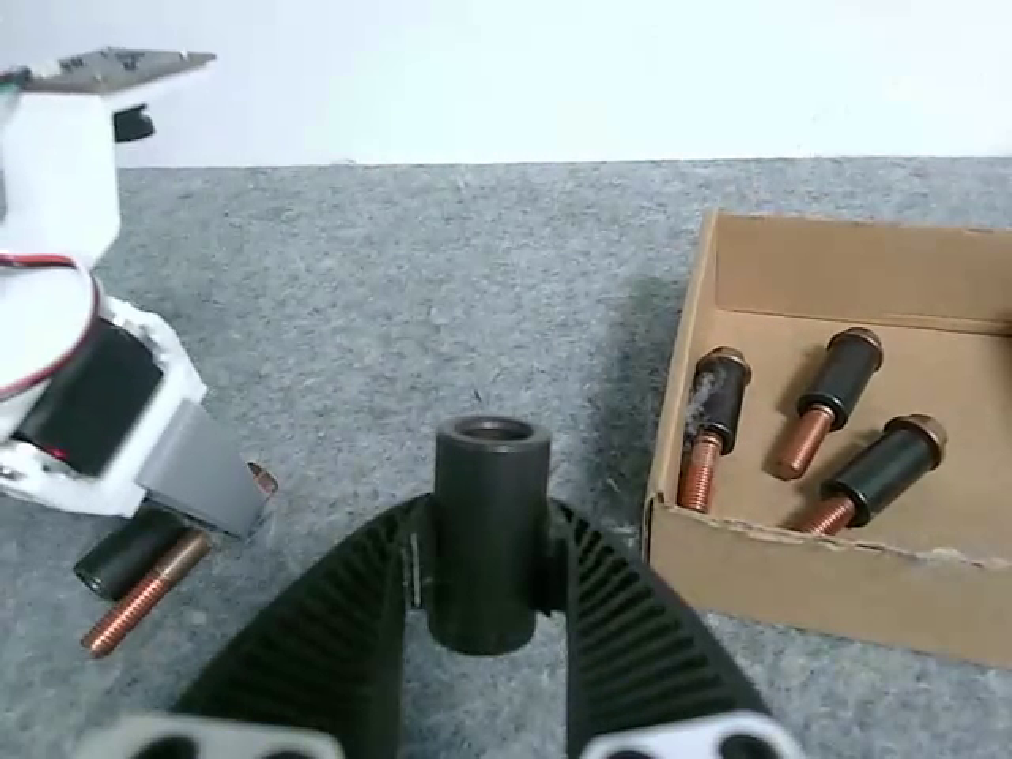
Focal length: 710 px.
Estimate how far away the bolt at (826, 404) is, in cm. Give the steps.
True span ≈ 1.7 cm
Opposite edges: (805, 392), (848, 418)
Span in the image = √((848 - 805)² + (418 - 392)²) = 50 px
Depth = focal length × true span / span in the image = 710 × 1.7 / 50 = 24.1 cm
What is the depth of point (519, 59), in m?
0.405
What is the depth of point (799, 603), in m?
0.196
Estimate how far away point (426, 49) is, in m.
0.409
